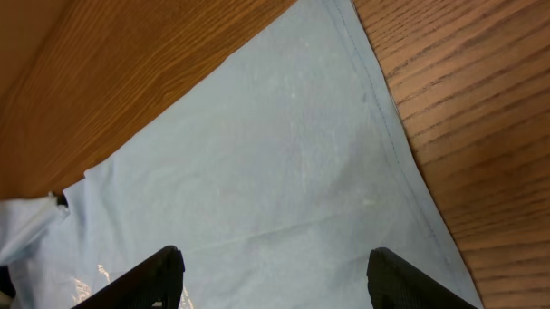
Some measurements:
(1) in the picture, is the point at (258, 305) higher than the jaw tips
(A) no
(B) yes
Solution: A
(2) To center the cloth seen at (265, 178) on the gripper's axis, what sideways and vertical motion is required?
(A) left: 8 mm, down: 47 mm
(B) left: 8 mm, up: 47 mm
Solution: A
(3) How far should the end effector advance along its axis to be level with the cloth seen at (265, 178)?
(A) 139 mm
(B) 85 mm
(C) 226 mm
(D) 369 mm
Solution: A
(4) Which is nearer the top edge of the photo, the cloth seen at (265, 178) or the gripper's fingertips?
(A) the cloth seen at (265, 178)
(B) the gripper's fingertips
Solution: A
